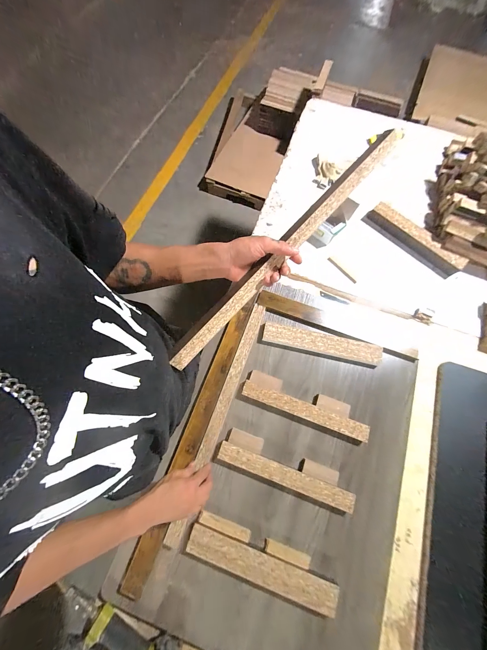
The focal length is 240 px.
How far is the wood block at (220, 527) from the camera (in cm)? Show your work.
Endpoints: (198, 516), (250, 539)
Real size ≈ 12.4 cm
Size in pixels = √((250 - 198)² + (539 - 516)²) = 57 px
Distance from the camera = focal length × real size / size in pixels = 240 × 12.4 / 57 = 52.2 cm
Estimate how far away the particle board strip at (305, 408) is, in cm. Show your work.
Endpoints: (242, 387), (369, 435)
Real size ≈ 33.4 cm
Size in pixels = √((369 - 242)² + (435 - 387)²) = 136 px
Distance from the camera = focal length × real size / size in pixels = 240 × 33.4 / 136 = 58.9 cm
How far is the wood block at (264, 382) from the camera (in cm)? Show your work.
Endpoints: (248, 374), (282, 388)
Real size ≈ 9.4 cm
Size in pixels = √((282 - 248)² + (388 - 374)²) = 37 px
Distance from the camera = focal length × real size / size in pixels = 240 × 9.4 / 37 = 61.0 cm
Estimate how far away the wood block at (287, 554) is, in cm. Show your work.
Endpoints: (264, 544), (310, 563)
Real size ≈ 10.6 cm
Size in pixels = √((310 - 264)² + (563 - 544)²) = 50 px
Distance from the camera = focal length × real size / size in pixels = 240 × 10.6 / 50 = 50.9 cm
